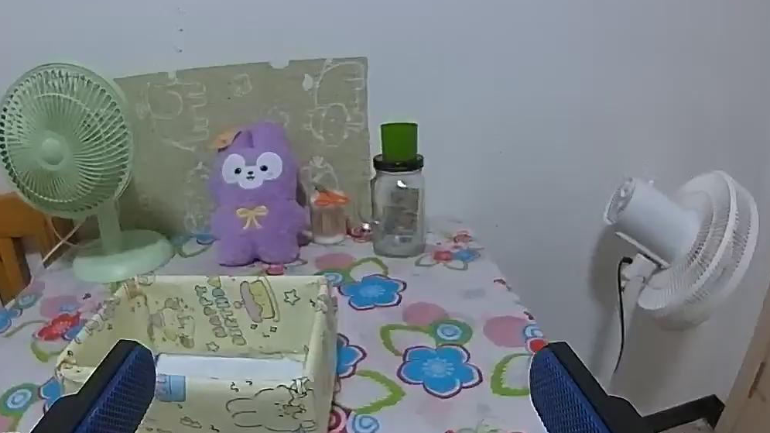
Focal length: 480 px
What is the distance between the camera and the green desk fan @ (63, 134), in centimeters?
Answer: approx. 52.5 cm
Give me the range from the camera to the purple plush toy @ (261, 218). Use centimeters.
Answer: approx. 66.5 cm
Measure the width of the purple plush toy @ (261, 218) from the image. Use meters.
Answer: approx. 0.123 m
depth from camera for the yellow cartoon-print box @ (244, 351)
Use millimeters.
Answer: approx. 436 mm
